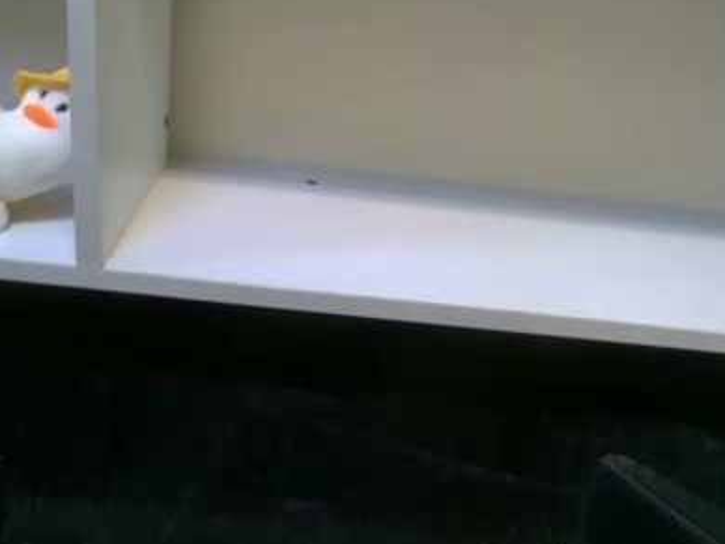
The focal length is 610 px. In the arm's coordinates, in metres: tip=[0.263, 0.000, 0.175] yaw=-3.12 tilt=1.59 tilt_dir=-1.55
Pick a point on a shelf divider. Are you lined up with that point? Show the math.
Shelf divider: at (120, 100)
Where the gripper would land if lowered straight down: below the image
Offset right in the image ≈ -0.092 m
Offset up in the image ≈ 0.234 m
Image right, in the arm's axes = (cos(yaw), sin(yaw)) = (cos(-3.12), sin(-3.12)) = (-1.000, -0.022)
Image up, in the arm's axes = (-sin(yaw), cos(yaw)) = (0.022, -1.000)
Move = offset right × image right + offset up × image up = -0.092 × (-1.000, -0.022) + 0.234 × (0.022, -1.000) = (0.097, -0.232) m
Target = tip + move = (0.263, 0.000) + (0.097, -0.232) = (0.360, -0.232) m
Length of the move = √(0.097² + (-0.232)²) = 0.251 m
Lined up (within 0.02 m)? 0.251 ≥ 0.02, so no
